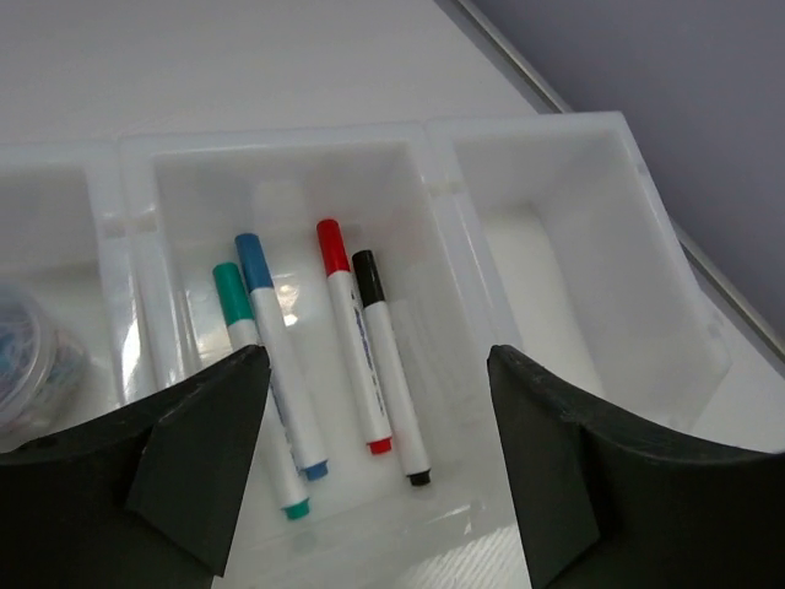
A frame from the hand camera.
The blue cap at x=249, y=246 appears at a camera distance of 8.7 inches.
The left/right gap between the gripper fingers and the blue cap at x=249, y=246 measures 2.4 inches left.
